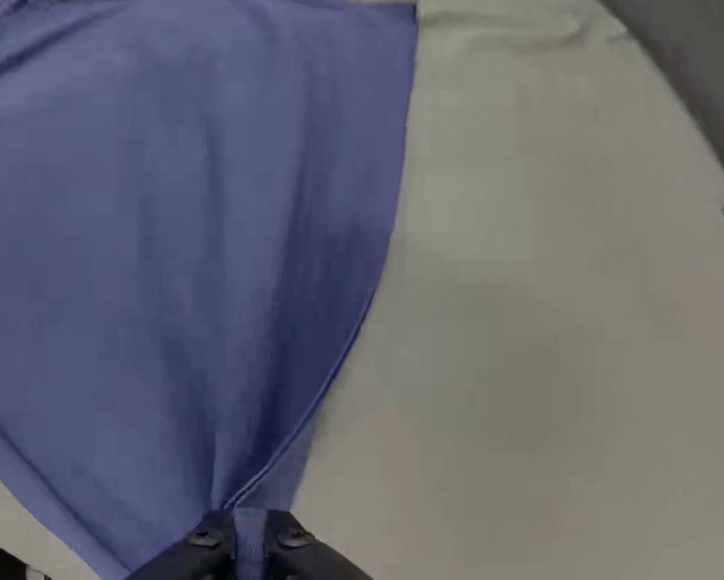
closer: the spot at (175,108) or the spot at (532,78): The spot at (175,108)
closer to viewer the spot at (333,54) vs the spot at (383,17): The spot at (333,54)
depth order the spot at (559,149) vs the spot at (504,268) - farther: The spot at (559,149)
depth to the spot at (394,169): 22.1 cm
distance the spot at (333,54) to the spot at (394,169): 10.6 cm
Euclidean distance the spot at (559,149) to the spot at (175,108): 26.0 cm
